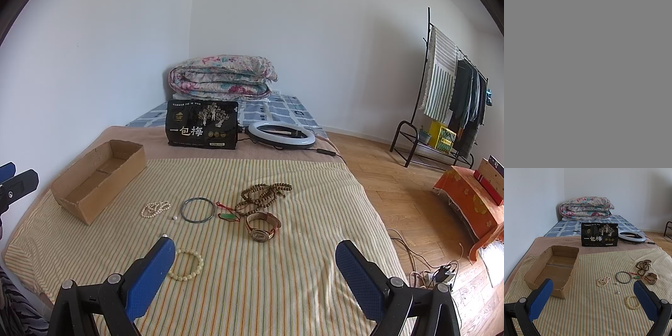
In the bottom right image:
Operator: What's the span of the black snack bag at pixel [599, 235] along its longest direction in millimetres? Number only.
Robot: 239
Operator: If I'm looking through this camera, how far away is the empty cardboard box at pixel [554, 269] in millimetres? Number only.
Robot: 423
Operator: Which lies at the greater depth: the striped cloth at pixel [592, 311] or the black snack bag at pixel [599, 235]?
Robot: black snack bag
